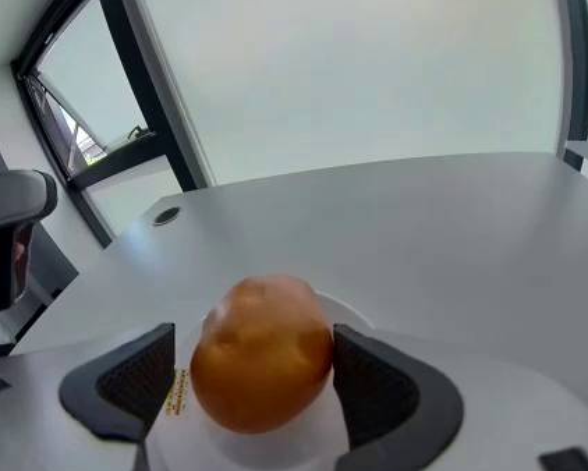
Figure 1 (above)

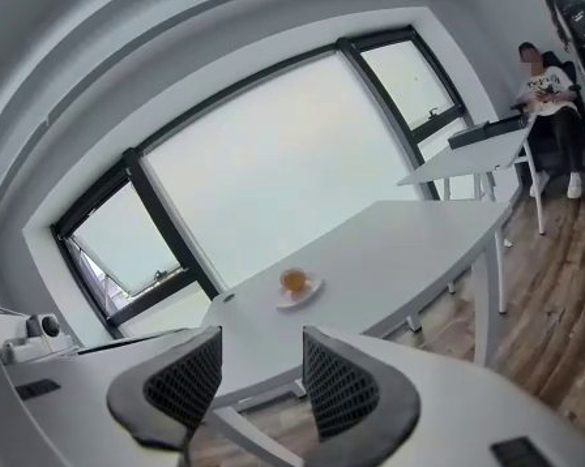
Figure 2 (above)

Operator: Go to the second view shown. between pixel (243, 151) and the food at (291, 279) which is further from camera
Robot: Pixel (243, 151)
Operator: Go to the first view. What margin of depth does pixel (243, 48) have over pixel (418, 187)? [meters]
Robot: 0.218m
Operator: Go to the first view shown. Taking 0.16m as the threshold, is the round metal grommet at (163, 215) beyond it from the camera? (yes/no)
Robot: Yes
